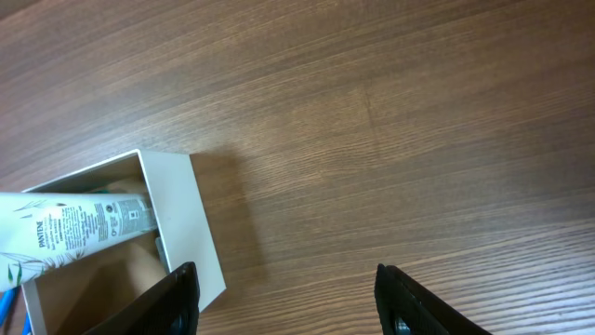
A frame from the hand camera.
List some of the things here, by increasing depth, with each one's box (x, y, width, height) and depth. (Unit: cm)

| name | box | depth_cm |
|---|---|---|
| white tube | [0, 193, 157, 98] | 22.2 |
| white box | [22, 150, 204, 185] | 42.4 |

